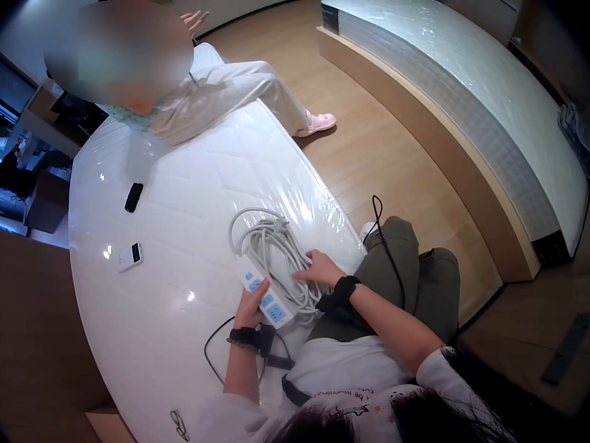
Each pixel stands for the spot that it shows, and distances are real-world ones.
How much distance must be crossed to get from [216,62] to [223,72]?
0.22 m

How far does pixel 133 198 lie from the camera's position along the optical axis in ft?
2.17

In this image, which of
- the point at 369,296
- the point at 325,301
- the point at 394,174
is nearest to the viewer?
the point at 369,296

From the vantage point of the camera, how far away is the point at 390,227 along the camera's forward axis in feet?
1.61

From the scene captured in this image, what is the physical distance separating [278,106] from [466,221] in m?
1.01

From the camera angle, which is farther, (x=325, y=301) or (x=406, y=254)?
(x=406, y=254)

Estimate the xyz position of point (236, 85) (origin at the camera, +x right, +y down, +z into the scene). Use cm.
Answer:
(-19.5, -47.1, 66.4)

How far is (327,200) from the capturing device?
22.34 inches

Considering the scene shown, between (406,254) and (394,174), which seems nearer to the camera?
(406,254)

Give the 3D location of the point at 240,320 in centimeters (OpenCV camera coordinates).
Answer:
(-10.9, 19.9, 41.6)

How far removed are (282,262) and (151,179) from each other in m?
0.56

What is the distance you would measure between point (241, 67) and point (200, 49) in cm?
54.2

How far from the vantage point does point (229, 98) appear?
67.1 cm

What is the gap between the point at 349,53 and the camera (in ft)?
3.60

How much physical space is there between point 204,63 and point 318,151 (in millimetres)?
771

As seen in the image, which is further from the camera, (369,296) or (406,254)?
(406,254)

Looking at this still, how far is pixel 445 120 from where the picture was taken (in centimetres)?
83.5

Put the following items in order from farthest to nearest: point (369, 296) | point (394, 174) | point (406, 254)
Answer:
1. point (394, 174)
2. point (406, 254)
3. point (369, 296)

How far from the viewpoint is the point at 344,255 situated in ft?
1.73

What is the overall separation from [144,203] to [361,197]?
0.96 metres

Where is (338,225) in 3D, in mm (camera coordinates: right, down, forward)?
(105, 8, 547)

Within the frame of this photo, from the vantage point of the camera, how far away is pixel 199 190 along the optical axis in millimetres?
628

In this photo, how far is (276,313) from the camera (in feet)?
1.45
